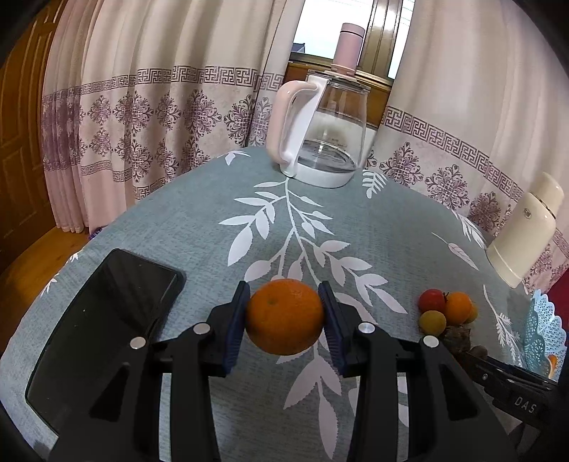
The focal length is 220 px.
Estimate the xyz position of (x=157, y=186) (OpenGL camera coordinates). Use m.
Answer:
(-0.449, 0.169, -0.686)

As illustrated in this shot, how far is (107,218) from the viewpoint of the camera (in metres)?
0.91

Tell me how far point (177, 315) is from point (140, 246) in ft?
0.26

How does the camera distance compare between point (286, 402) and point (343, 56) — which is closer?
point (286, 402)

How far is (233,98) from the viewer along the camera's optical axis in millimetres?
461

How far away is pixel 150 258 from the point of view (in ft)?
0.54

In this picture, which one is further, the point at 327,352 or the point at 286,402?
the point at 327,352

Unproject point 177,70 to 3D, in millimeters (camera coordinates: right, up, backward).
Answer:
(-280, 433, -414)

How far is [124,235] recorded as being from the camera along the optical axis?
0.17m

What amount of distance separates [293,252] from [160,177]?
68.0 cm

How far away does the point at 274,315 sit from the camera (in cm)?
9.0

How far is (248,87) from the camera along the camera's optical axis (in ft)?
1.45

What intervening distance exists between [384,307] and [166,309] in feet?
0.60

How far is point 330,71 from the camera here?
10.54 inches

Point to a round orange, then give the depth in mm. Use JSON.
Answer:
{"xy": [285, 317], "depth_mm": 89}

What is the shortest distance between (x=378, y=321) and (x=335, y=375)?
0.07 metres

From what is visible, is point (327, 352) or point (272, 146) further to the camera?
point (272, 146)

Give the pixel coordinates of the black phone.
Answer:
[103, 331]

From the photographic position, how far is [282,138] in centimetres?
29.0
